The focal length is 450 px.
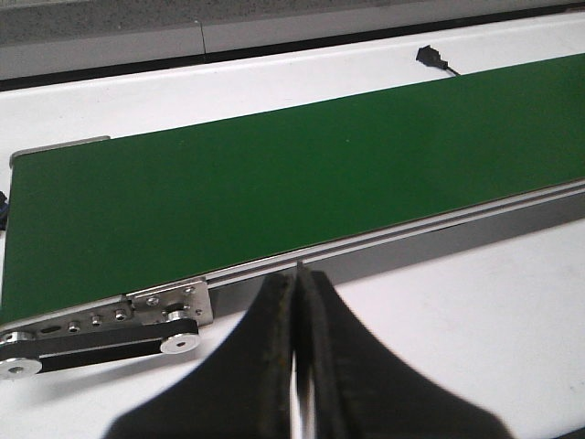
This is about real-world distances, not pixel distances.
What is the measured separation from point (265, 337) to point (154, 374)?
0.930 feet

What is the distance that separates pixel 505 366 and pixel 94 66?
0.523 metres

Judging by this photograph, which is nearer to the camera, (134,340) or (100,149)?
(134,340)

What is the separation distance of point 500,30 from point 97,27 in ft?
1.711

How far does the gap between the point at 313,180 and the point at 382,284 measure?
0.107m

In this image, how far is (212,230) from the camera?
0.327 metres

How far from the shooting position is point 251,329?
8.8 cm

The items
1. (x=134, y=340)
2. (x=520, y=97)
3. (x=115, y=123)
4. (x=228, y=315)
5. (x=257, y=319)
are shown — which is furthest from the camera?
(x=115, y=123)

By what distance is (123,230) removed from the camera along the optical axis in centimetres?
32.5

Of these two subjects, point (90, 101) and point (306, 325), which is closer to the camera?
point (306, 325)

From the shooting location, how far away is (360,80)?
0.551 metres

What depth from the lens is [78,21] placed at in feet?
1.584

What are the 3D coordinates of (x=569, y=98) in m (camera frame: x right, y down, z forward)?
(0.263, -0.096, 0.430)

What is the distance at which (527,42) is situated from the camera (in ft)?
2.006

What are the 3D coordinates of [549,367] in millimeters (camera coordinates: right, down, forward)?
(193, 126, 340)

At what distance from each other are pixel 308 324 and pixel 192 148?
298 mm

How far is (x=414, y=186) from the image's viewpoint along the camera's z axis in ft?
1.173

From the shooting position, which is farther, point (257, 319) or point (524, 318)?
point (524, 318)

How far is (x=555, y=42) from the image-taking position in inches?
24.17

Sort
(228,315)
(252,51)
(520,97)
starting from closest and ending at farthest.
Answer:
(228,315), (520,97), (252,51)

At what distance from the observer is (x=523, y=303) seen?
0.372 m

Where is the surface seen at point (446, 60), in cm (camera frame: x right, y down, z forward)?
(19.7, -17.8, 58.0)

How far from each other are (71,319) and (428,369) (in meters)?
0.252
